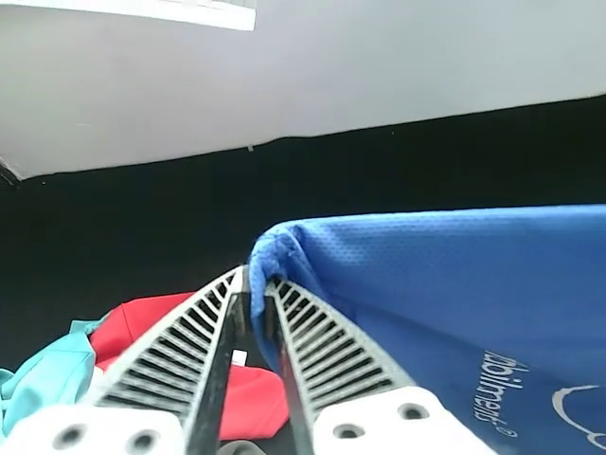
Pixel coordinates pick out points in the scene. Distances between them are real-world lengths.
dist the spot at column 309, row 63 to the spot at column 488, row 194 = 26.8 centimetres.
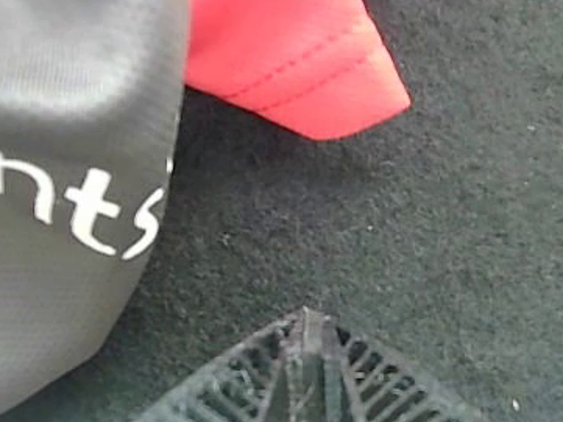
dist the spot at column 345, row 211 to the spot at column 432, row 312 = 2.5 centimetres.
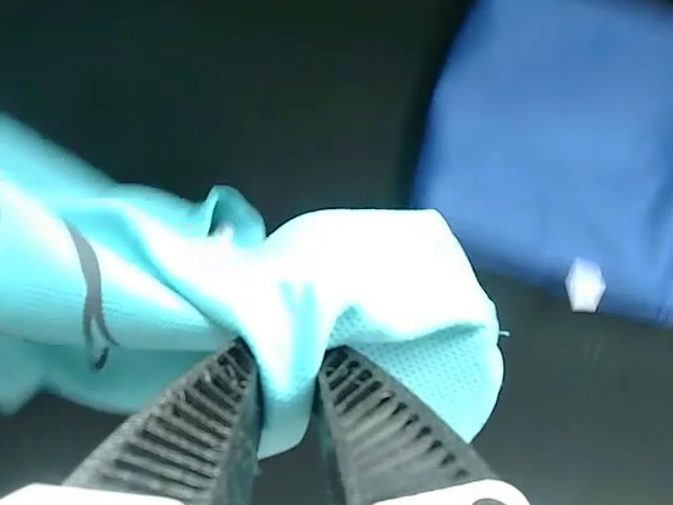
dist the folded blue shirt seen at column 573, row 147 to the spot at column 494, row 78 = 6.1 centimetres.
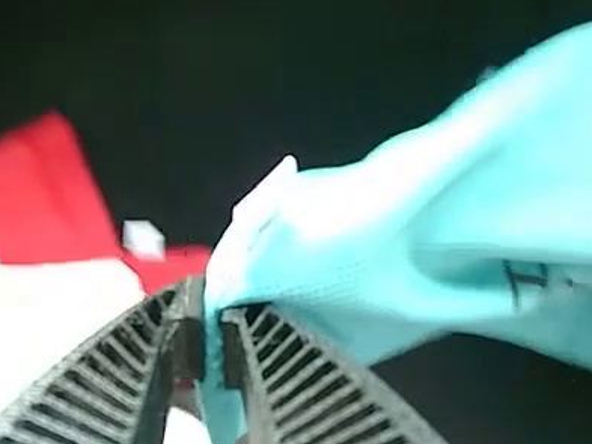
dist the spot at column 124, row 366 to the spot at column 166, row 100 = 29.0 centimetres.
